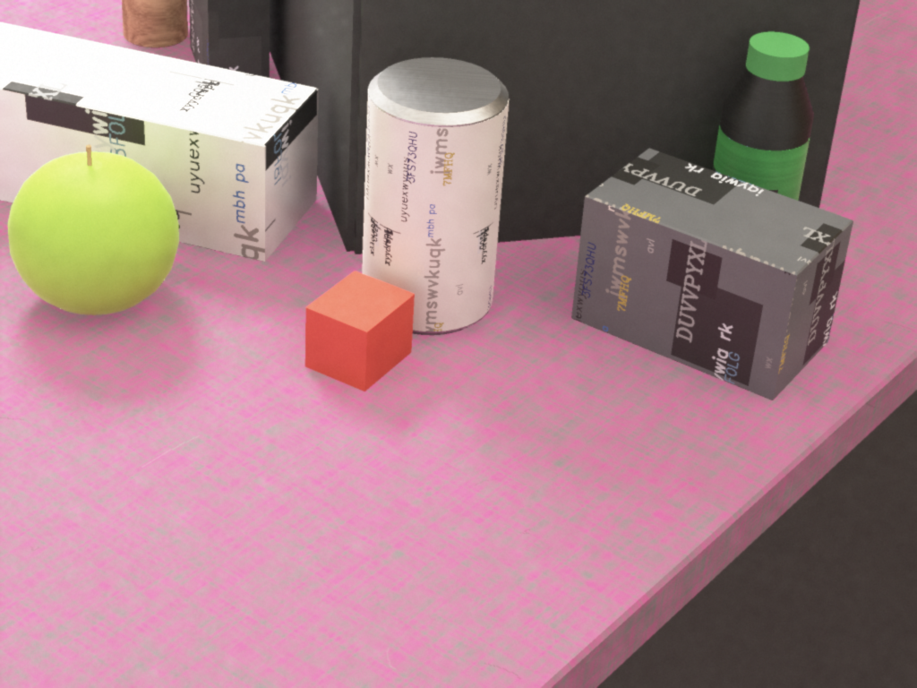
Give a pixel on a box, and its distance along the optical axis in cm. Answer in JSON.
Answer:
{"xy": [709, 270], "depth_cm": 84.9}

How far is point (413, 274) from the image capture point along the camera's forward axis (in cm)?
86.8

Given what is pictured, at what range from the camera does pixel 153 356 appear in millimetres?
863

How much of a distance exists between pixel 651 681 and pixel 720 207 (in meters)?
1.001

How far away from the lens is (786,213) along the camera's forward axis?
2.845ft

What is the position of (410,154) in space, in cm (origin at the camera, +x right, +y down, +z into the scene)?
(-2.2, -8.7, 83.3)

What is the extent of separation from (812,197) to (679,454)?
243 millimetres

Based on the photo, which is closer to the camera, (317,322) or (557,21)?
(317,322)

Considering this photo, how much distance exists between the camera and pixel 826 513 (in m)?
2.018

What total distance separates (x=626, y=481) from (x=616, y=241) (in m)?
0.129

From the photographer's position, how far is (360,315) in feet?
2.762

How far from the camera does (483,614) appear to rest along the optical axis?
2.391 feet

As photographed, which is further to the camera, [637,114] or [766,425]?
[637,114]

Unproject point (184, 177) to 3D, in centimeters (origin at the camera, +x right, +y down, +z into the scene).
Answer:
(-14.0, -8.5, 92.6)

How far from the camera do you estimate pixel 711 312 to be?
33.83 inches

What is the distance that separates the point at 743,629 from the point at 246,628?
3.982 ft

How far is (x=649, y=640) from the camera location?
6.012ft

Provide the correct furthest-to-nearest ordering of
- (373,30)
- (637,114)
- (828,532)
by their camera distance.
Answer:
(828,532) > (637,114) > (373,30)
